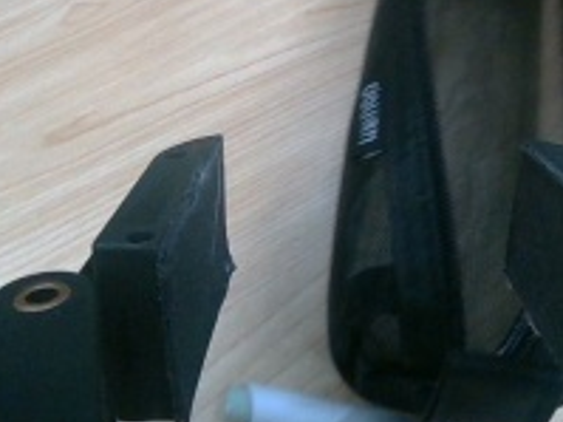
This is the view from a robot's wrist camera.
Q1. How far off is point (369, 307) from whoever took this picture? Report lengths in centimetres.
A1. 13.3cm.

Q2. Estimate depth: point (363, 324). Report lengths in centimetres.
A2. Roughly 13.6cm.

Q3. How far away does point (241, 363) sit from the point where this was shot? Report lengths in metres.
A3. It's roughly 0.183m from the lens.

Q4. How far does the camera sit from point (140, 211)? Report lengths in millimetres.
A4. I'd estimate 79mm.

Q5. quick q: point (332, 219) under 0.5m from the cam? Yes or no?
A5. Yes

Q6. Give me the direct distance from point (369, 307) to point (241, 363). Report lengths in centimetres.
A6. Estimated: 6.3cm.

